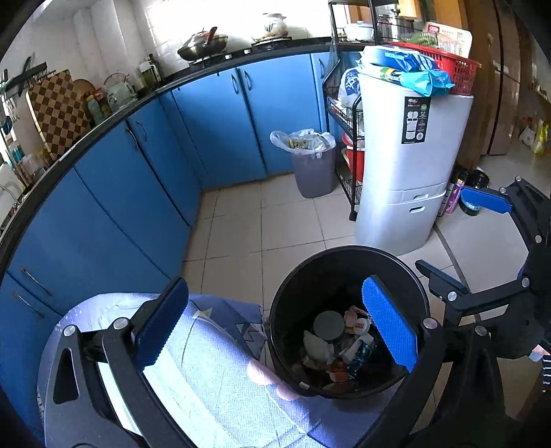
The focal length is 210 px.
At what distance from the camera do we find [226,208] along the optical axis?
1.264 m

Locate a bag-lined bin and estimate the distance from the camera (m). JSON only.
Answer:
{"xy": [315, 169], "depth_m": 1.040}

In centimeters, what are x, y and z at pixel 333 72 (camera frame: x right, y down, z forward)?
(28.8, -72.8, 83.0)

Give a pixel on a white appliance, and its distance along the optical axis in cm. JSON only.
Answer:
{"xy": [410, 165], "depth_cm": 51.3}

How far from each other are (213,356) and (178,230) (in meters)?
0.947

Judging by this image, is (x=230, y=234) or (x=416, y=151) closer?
(x=416, y=151)

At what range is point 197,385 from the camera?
15.3 cm

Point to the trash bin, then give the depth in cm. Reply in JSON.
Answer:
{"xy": [348, 276], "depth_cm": 35.4}

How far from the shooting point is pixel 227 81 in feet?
2.917

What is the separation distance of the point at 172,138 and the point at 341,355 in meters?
1.233

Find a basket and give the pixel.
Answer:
[458,69]

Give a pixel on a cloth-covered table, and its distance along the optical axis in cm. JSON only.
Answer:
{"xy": [214, 379], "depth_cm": 15.7}

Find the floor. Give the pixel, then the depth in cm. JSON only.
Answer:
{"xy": [241, 234], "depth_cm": 110.4}

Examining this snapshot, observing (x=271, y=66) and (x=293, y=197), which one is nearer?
(x=271, y=66)

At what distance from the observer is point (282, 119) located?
3.520 feet

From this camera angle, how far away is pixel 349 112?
0.668 m

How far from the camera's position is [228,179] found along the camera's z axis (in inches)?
52.35

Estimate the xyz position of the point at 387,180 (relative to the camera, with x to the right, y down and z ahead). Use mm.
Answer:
(343, -127, 577)

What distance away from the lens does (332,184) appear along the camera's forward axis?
3.773ft

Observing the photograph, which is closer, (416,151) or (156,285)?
(416,151)

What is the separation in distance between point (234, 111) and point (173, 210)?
604 millimetres

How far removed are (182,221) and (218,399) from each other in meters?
1.040

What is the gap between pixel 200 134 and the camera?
1.090 metres
